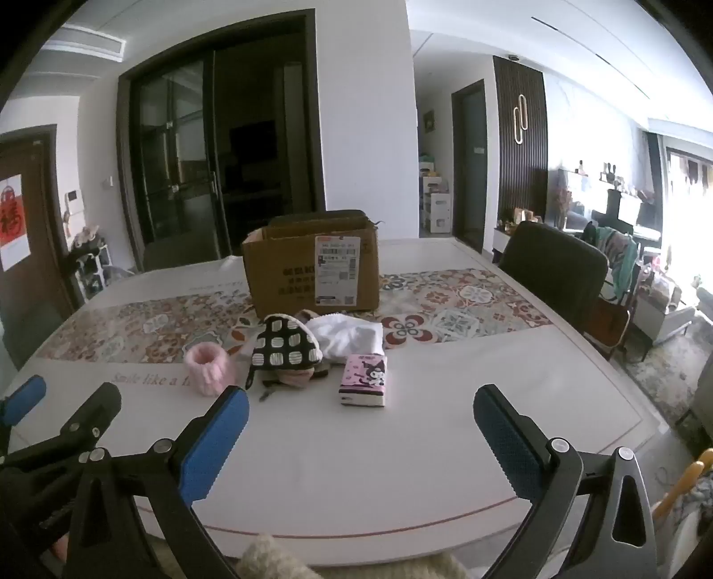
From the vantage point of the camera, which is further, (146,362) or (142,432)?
(146,362)

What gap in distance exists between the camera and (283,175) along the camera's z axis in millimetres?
1641

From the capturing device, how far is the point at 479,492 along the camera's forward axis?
20.0 centimetres

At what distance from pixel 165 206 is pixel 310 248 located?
1.89 m

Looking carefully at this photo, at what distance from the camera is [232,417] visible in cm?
8.8

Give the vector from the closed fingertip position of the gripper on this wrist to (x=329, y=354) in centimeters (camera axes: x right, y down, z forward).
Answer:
(-4.2, 2.7, 23.5)

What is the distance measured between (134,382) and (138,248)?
1912 millimetres

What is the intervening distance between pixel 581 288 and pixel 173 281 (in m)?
1.13

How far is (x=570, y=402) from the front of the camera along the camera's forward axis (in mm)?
273

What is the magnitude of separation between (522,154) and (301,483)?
312.5 centimetres

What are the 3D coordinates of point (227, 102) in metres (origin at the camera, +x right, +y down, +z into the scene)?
(-0.902, -1.381, 1.305)

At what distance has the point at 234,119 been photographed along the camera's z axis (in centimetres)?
138.4

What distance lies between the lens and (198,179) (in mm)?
1518

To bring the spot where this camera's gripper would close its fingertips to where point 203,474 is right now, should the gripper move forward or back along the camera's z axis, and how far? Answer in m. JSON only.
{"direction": "back", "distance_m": 0.067}

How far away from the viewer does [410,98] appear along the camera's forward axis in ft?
4.35

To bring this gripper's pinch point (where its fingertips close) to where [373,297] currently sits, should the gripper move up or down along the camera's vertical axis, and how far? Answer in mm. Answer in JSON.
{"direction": "up", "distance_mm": 53}

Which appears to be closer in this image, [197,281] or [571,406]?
[571,406]

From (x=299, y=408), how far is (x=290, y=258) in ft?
0.81

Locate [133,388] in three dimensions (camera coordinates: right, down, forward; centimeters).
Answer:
(-37.8, 13.6, 32.6)

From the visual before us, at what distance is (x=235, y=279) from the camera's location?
70.6 centimetres

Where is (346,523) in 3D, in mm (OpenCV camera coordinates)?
(-13, 192, 187)

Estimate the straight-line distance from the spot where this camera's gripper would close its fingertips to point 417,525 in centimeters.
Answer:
17.0

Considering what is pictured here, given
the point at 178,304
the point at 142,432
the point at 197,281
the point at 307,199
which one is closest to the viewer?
the point at 142,432

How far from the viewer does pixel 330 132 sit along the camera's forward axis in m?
1.40

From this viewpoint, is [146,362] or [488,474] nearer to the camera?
[488,474]

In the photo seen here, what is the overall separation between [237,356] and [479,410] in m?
0.40

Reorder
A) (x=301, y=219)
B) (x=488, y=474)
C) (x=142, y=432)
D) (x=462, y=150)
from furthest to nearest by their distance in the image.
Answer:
(x=462, y=150), (x=301, y=219), (x=142, y=432), (x=488, y=474)
